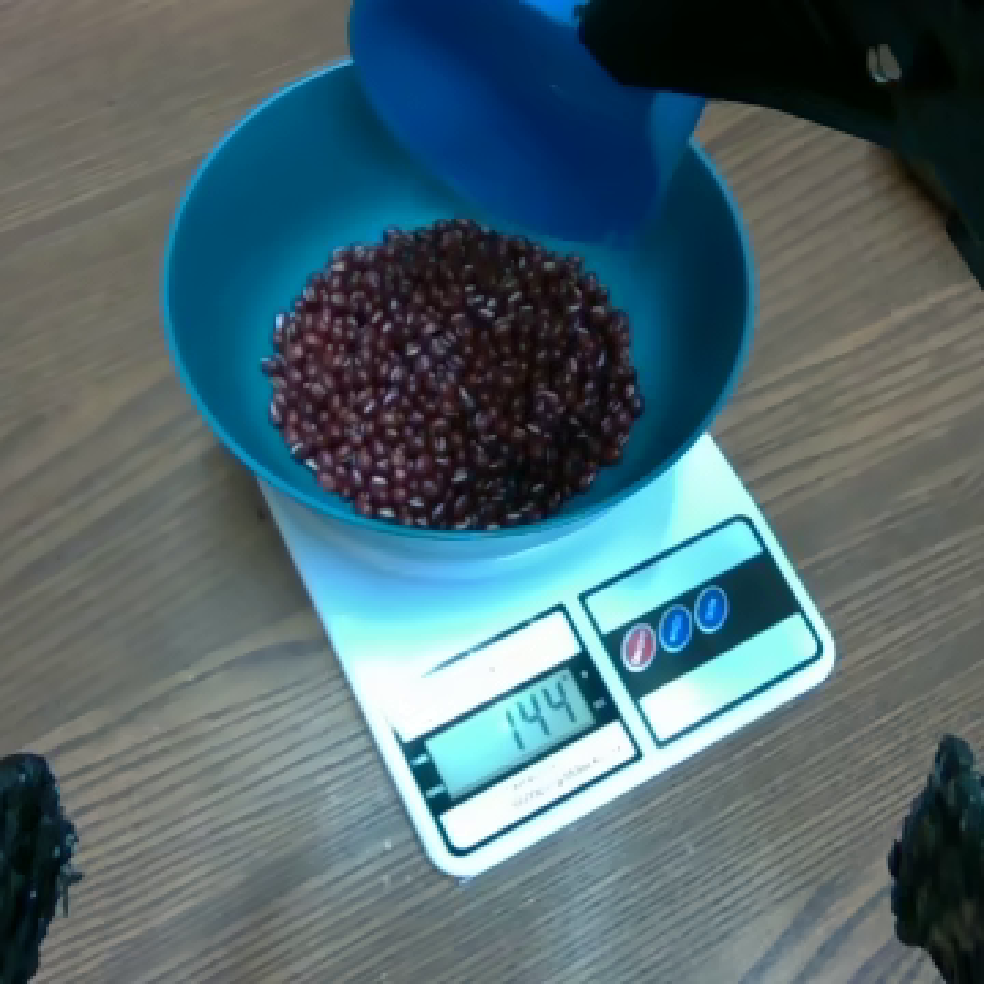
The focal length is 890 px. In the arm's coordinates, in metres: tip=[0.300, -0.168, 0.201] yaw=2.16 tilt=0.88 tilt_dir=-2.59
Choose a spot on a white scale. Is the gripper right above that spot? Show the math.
White scale: pixel (561, 657)
Going straight down, the gripper lands at: (467, 865)
Gap right in the image ≈ 0.029 m
Gap up in the image ≈ 0.063 m
Image right, in the arm's axes = (cos(yaw), sin(yaw)) = (cos(2.16), sin(2.16)) = (-0.556, 0.831)
Image up, in the arm's axes = (-sin(yaw), cos(yaw)) = (-0.831, -0.556)
Move = gap right × image right + gap up × image up = 0.029 × (-0.556, 0.831) + 0.063 × (-0.831, -0.556) = (-0.068, -0.011) m
Goal = tip + move = (0.300, -0.168) + (-0.068, -0.011) = (0.232, -0.179) m
Distance to move = √((-0.068)² + (-0.011)²) = 0.069 m
Lined up (within 0.02 m)? 0.069 ≥ 0.02, so no
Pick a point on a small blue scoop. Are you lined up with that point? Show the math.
Small blue scoop: pixel (556, 140)
Going straight down, the gripper lands at: (467, 865)
Gap right in the image ≈ 0.016 m
Gap up in the image ≈ 0.161 m
Image right, in the arm's axes = (cos(yaw), sin(yaw)) = (cos(2.16), sin(2.16)) = (-0.556, 0.831)
Image up, in the arm's axes = (-sin(yaw), cos(yaw)) = (-0.831, -0.556)
Move = gap right × image right + gap up × image up = 0.016 × (-0.556, 0.831) + 0.161 × (-0.831, -0.556) = (-0.143, -0.076) m
Goal = tip + move = (0.300, -0.168) + (-0.143, -0.076) = (0.157, -0.244) m
Distance to move = √((-0.143)² + (-0.076)²) = 0.162 m
Lined up (within 0.02 m)? 0.162 ≥ 0.02, so no
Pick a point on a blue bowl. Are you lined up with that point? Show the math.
Blue bowl: pixel (307, 181)
Going straight down, the gripper lands at: (467, 865)
Gap right in the image ≈ -0.059 m
Gap up in the image ≈ 0.205 m
Image right, in the arm's axes = (cos(yaw), sin(yaw)) = (cos(2.16), sin(2.16)) = (-0.556, 0.831)
Image up, in the arm's axes = (-sin(yaw), cos(yaw)) = (-0.831, -0.556)
Move = gap right × image right + gap up × image up = -0.059 × (-0.556, 0.831) + 0.205 × (-0.831, -0.556) = (-0.138, -0.163) m
Goal = tip + move = (0.300, -0.168) + (-0.138, -0.163) = (0.162, -0.331) m
Distance to move = √((-0.138)² + (-0.163)²) = 0.214 m
Lined up (within 0.02 m)? 0.214 ≥ 0.02, so no
